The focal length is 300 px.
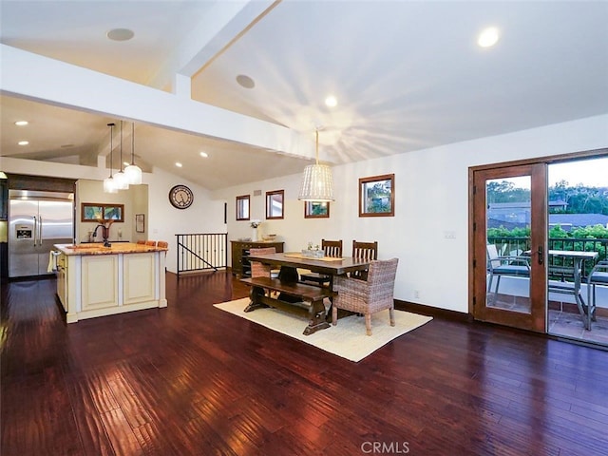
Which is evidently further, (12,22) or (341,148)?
(341,148)

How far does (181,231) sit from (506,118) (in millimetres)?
8583

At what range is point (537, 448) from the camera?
5.87 feet

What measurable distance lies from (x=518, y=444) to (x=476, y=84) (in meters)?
3.08

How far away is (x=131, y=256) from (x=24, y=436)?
3020mm

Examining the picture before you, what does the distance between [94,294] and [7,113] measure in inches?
110

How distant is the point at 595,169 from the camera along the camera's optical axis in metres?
3.84

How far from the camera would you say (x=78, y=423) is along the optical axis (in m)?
2.01

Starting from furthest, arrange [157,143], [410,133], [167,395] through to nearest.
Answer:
[157,143], [410,133], [167,395]

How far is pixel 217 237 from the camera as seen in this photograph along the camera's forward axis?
9.76 meters

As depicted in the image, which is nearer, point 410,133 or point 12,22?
point 12,22

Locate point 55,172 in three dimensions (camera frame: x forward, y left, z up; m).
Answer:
(7.14, 5.84, 1.31)

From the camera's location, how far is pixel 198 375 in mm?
2662

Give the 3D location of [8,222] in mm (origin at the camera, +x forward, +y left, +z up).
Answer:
(6898, 6727, 119)

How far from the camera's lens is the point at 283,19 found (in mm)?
2811

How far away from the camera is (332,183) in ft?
13.2

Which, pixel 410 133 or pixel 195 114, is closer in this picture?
pixel 195 114

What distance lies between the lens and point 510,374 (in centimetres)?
268

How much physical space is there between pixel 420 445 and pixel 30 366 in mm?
3374

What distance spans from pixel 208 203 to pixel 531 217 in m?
8.67

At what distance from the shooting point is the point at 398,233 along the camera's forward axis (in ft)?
16.0

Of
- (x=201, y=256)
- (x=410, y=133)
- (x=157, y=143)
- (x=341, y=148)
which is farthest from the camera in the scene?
(x=201, y=256)

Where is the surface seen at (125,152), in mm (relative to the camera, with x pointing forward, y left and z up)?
(8250, 4843, 2053)
